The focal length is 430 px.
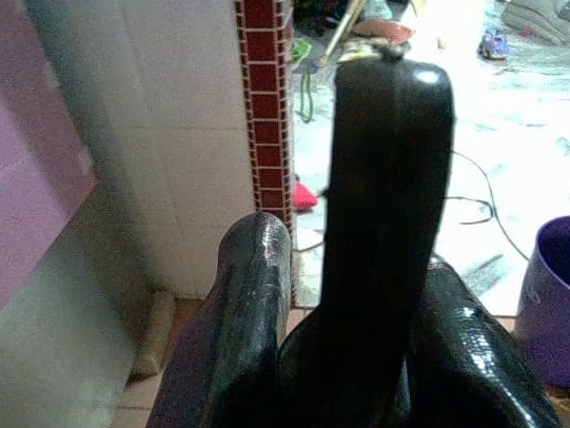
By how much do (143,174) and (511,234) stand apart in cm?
102.5

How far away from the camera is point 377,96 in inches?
2.02

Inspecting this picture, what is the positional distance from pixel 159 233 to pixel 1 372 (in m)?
0.45

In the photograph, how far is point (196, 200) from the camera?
2.947 feet

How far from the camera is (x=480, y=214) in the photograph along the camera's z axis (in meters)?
1.30

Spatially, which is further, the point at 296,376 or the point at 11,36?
the point at 11,36

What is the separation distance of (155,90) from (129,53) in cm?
7.0

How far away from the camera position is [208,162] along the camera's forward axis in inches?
33.04

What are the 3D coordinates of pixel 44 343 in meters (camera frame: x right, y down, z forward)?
(-0.346, 0.187, 0.626)

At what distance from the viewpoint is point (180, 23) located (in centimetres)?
68.7

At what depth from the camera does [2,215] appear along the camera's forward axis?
1.779 ft

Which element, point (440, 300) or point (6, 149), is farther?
point (6, 149)

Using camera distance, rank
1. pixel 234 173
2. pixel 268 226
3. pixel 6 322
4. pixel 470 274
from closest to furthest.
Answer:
1. pixel 268 226
2. pixel 6 322
3. pixel 234 173
4. pixel 470 274

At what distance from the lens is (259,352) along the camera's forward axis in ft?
0.20

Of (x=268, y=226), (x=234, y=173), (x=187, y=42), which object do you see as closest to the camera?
(x=268, y=226)

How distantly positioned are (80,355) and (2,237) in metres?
0.27

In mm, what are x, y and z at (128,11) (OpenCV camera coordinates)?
(-244, -317, 684)

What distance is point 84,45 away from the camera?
2.380 ft

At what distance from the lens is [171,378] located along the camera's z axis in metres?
0.06

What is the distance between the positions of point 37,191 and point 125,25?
0.30 meters

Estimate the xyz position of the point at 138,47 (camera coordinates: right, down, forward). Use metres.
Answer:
(-0.240, -0.272, 0.718)

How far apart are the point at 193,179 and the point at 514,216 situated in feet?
3.25

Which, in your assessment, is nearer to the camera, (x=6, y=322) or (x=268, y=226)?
(x=268, y=226)
